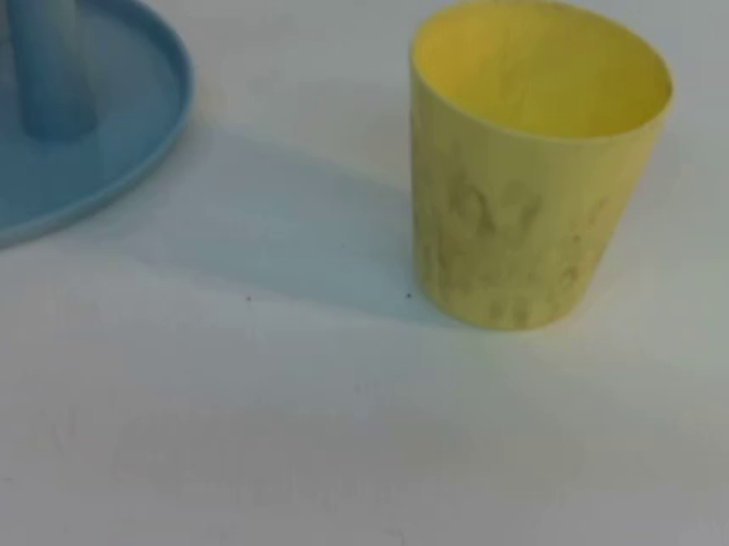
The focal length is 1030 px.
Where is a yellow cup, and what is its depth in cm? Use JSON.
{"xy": [530, 159], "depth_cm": 27.2}
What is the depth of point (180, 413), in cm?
29.2
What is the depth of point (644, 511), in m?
0.297
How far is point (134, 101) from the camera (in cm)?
38.8
